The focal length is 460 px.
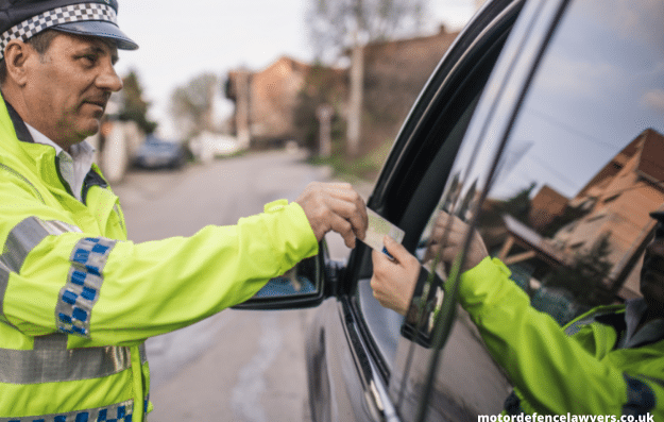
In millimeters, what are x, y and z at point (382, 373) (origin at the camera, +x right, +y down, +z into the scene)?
(135, 429, 1206)

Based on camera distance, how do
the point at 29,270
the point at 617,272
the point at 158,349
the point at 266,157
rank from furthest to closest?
the point at 266,157, the point at 158,349, the point at 617,272, the point at 29,270

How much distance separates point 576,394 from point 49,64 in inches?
59.0

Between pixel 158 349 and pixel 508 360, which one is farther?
pixel 158 349

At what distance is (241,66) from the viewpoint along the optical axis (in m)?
49.2

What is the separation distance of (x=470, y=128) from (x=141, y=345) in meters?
1.10

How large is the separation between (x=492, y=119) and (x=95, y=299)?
0.86 meters

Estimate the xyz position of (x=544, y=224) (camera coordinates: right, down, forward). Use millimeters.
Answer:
(793, 51, 1680)

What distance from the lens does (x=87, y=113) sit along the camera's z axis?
4.47 ft

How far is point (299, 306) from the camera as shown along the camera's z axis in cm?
160

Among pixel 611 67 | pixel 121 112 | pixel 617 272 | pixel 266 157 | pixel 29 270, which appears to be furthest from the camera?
pixel 266 157

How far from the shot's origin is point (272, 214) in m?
1.03

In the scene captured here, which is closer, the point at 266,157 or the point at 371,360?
the point at 371,360

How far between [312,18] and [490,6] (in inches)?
968

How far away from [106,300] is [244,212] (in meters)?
10.00

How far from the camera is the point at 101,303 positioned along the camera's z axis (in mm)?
923

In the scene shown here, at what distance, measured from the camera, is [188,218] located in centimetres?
994

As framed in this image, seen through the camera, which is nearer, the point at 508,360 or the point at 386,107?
the point at 508,360

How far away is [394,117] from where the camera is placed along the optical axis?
2239 centimetres

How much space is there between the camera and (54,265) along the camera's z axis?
3.06ft

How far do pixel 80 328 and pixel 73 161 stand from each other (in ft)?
2.32

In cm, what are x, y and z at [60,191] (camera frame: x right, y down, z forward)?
(-70, -5, 119)

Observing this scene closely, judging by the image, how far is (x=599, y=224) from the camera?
1.61m
